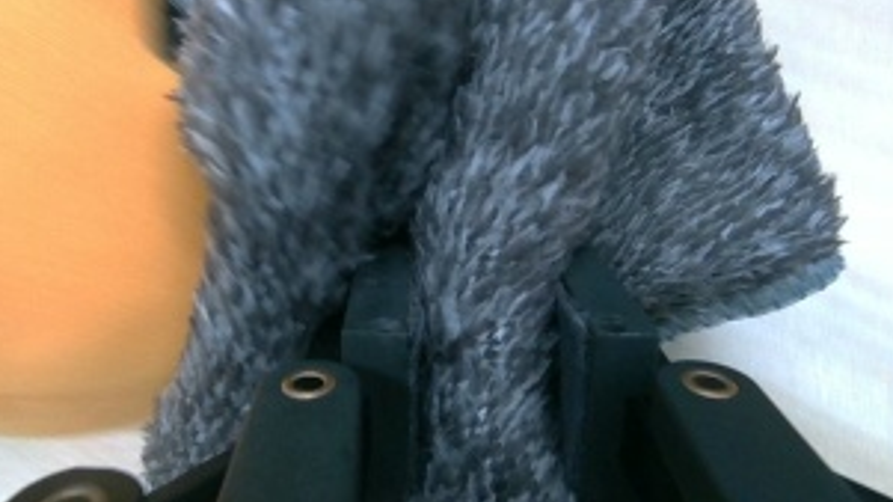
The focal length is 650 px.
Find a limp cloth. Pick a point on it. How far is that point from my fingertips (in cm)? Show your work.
Where the fingertips would meet: at (468, 277), depth ≈ 11.2 cm
Limp cloth: at (532, 182), depth ≈ 8.5 cm
Forward = object depth - fingertip depth = 8.5 - 11.2 = -2.7 cm
Right of the fingertips ≈ 0.6 cm
Down from the fingertips ≈ -1.4 cm
Distance = √(forward² + right² + down²) = √((-2.7)² + 0.6² + (-1.4)²) = 3.1 cm
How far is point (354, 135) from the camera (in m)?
0.085
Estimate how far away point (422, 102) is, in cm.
8.8
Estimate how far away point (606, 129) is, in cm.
8.6
